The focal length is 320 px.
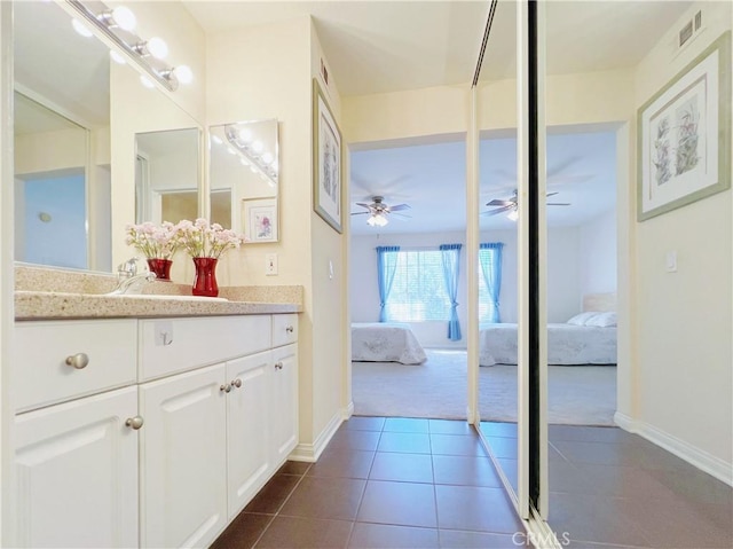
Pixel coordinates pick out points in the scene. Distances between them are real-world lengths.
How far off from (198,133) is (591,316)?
3.62 m

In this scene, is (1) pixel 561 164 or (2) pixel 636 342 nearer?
(2) pixel 636 342

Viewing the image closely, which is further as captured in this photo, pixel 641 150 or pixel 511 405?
pixel 511 405

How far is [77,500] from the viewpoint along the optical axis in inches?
25.4

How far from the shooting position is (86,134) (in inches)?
50.3

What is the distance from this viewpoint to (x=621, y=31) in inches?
56.0

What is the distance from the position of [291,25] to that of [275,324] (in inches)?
68.3

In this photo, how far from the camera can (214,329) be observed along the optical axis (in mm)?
1096

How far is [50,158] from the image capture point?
3.75 ft

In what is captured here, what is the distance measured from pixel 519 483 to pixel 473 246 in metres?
1.53

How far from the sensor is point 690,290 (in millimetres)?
1081

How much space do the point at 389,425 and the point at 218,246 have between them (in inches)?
65.5

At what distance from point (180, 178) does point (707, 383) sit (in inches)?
96.9

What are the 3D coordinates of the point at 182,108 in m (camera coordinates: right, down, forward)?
(-1.04, -0.94, 1.81)

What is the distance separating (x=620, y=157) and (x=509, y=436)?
1.59 m

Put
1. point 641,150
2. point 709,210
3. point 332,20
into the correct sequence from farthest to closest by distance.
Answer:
point 332,20, point 641,150, point 709,210

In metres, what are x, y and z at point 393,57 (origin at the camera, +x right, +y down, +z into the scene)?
(0.18, -1.46, 2.16)

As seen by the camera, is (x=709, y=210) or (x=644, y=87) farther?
(x=644, y=87)

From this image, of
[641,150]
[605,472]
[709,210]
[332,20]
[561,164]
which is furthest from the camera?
[561,164]

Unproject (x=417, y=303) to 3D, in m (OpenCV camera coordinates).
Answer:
(1.11, 0.62, 6.98)

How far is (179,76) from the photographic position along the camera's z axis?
1710mm

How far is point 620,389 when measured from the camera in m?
1.87

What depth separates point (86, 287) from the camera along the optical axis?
4.02ft
